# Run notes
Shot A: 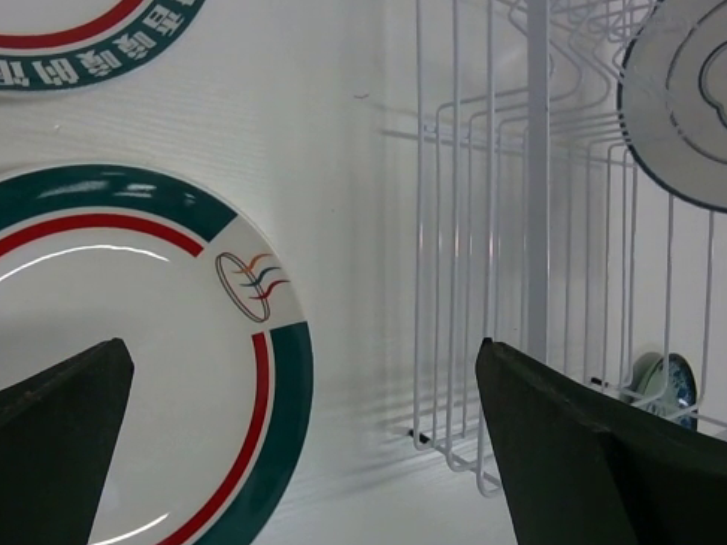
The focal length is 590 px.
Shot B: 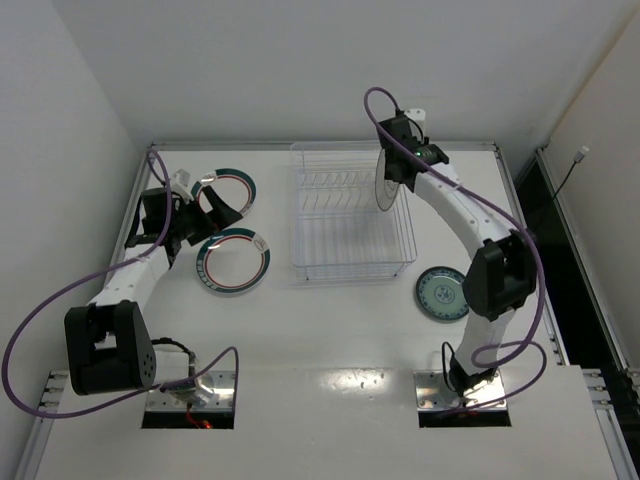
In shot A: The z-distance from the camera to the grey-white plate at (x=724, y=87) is 16 inches.
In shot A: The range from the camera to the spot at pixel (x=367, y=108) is 14 inches.
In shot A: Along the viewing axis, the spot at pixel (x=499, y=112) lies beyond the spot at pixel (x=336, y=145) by 4 inches.
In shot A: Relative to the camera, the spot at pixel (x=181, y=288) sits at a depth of 11 inches.
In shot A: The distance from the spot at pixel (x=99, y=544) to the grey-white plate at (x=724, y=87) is 18 inches.
